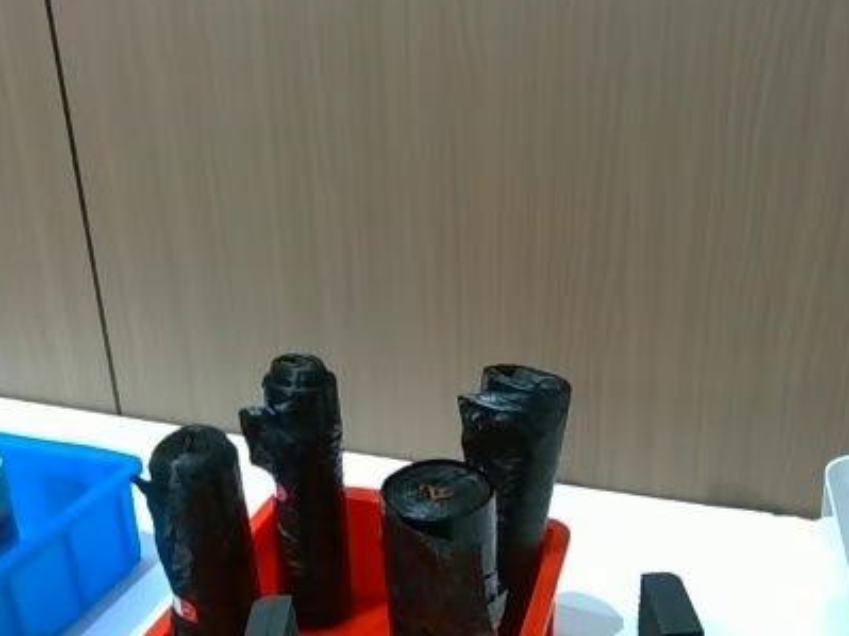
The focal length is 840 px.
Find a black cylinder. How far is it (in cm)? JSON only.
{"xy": [445, 600], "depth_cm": 31.9}
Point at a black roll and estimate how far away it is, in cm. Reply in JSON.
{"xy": [294, 430], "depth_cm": 44.1}
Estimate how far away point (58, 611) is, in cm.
49.1
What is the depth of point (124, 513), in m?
0.535
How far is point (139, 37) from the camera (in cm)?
62.5
